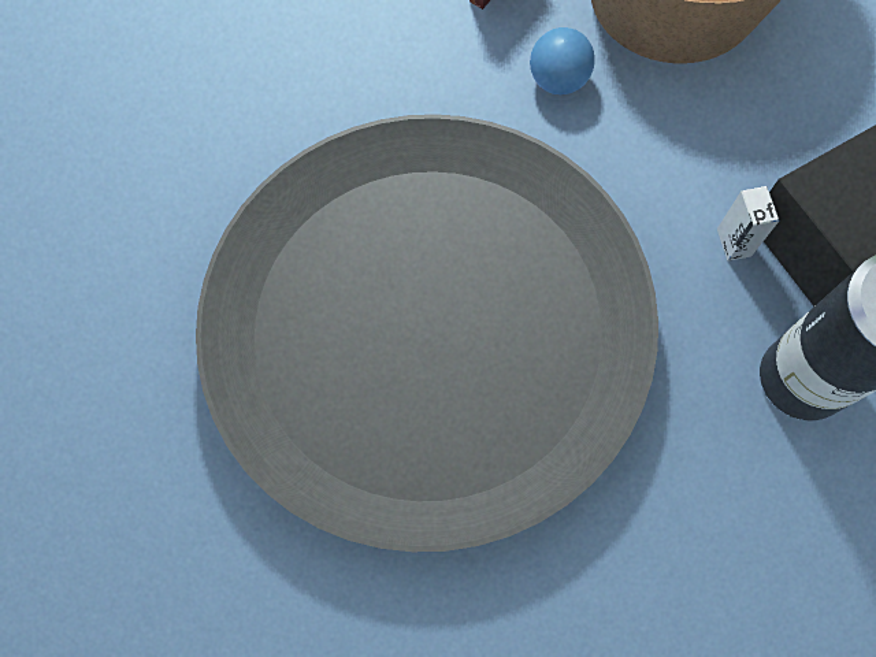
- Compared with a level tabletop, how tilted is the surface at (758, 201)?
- ~0°
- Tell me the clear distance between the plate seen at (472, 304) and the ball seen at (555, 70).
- ~44mm
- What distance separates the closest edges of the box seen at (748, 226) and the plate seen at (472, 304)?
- ~58mm
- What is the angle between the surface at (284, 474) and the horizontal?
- ~38°
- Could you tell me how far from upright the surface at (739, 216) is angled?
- ~0°
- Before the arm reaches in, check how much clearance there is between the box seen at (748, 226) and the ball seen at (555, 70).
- ~128mm
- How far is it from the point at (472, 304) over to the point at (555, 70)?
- ~163mm
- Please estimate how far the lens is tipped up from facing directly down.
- ~19°
